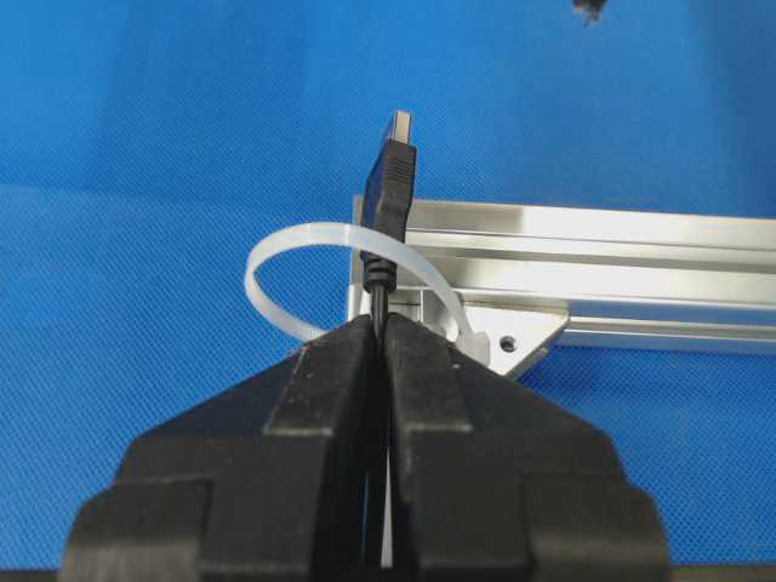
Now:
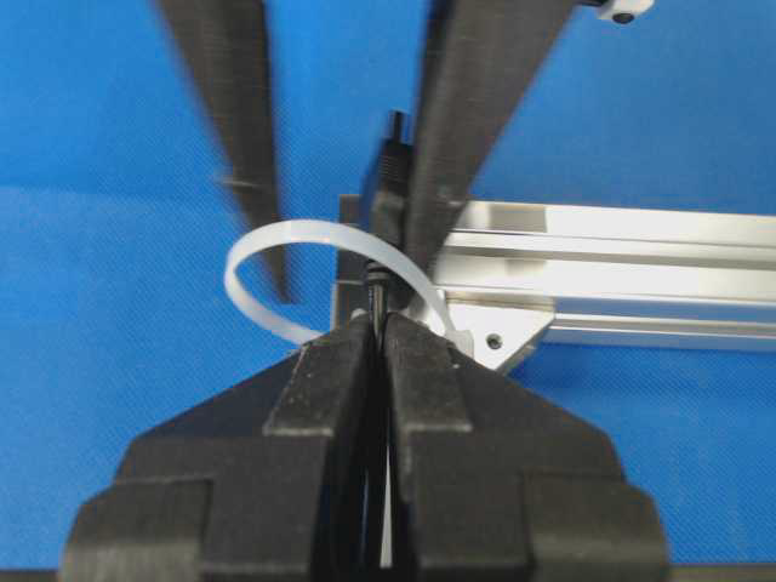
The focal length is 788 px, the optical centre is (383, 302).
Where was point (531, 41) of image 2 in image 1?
moved
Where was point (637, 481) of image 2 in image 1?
[645, 483]
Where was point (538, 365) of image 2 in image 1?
[551, 368]
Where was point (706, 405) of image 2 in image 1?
[717, 408]
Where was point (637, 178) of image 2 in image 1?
[648, 181]
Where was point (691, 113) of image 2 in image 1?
[703, 116]
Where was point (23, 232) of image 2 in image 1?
[37, 231]
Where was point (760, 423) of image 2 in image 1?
[772, 427]
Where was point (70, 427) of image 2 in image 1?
[85, 427]
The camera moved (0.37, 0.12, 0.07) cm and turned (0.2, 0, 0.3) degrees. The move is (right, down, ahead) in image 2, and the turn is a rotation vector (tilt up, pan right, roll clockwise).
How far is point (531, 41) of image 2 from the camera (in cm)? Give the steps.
In image 1: it moved, so can't triangulate
Depth ≈ 11.3 cm
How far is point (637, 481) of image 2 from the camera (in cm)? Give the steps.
In image 1: (645, 483)
Lens distortion: small
With the camera's turn undone = (645, 483) rotated by (-0.2, 0, -0.3) degrees = (646, 485)
Disparity in x = 646 - 637 = 9 px, too small to triangulate
Depth ≈ 20.7 cm
